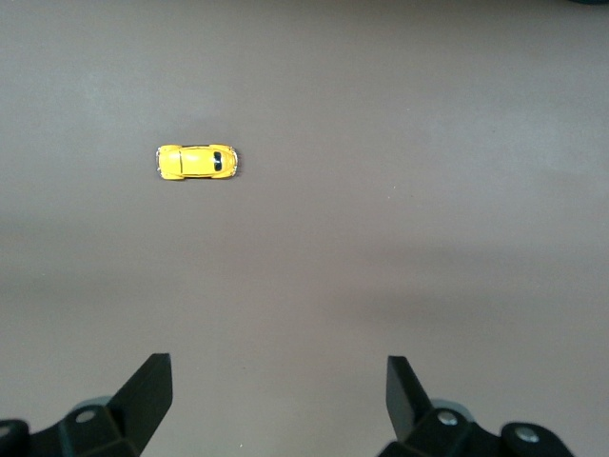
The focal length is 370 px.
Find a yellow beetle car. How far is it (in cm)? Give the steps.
Location: (204, 161)
Edge pixels: (157, 162), (237, 162)
Size in the image = 237 − 157 = 80 px
True size ≈ 10.8 cm
Depth = focal length × true size / size in the image = 370 × 10.8 / 80 = 50.0 cm
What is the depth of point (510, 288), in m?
0.567
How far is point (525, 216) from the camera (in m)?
0.549
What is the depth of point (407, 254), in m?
0.553
